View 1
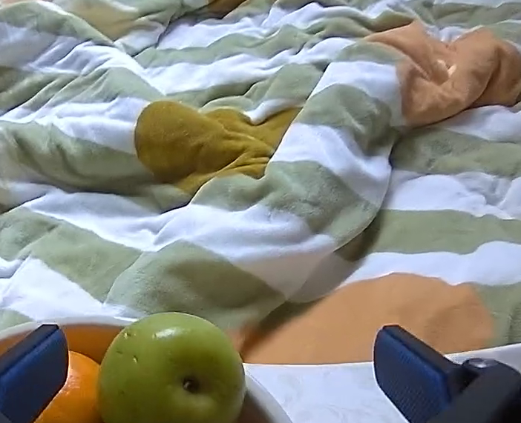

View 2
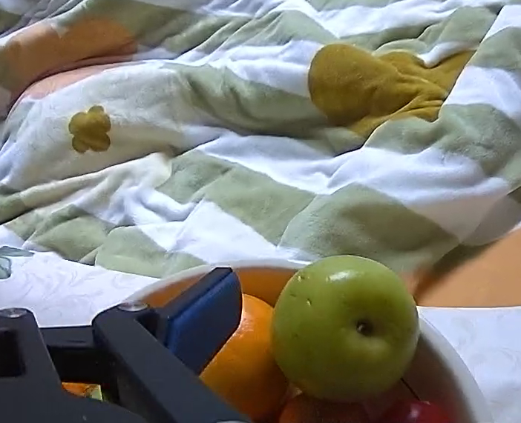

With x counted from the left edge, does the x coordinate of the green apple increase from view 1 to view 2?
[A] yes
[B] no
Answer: A
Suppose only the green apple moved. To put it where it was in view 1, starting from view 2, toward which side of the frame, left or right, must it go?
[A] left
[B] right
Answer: A
